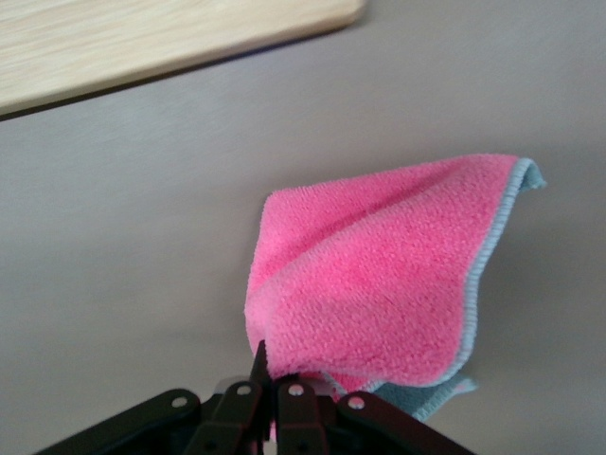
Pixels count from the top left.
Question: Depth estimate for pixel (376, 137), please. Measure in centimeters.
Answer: 19.4

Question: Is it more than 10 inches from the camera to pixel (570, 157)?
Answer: Nope.

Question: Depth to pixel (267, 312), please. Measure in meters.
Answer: 0.136

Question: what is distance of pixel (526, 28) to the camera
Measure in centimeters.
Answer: 18.1

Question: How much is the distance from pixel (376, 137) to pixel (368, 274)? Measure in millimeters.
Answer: 85

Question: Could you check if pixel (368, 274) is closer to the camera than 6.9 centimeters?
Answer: Nope.

